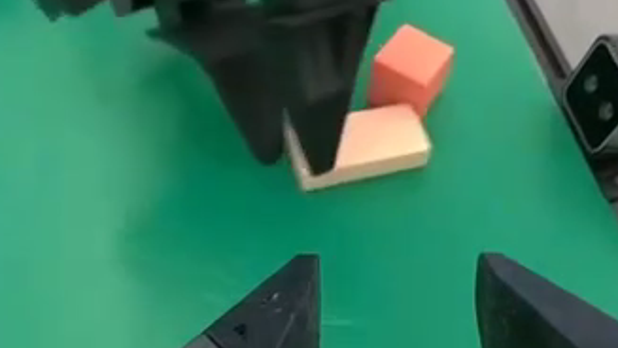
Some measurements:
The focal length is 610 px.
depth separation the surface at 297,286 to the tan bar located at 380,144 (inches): 7
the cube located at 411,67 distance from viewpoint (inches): 11
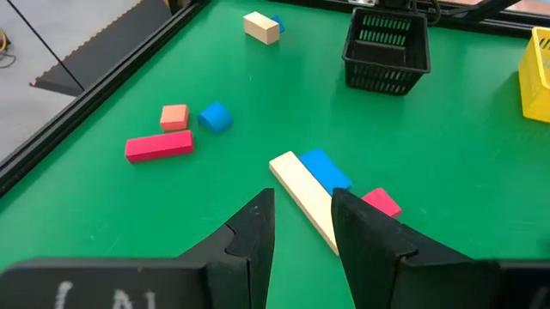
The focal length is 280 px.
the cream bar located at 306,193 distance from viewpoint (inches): 11
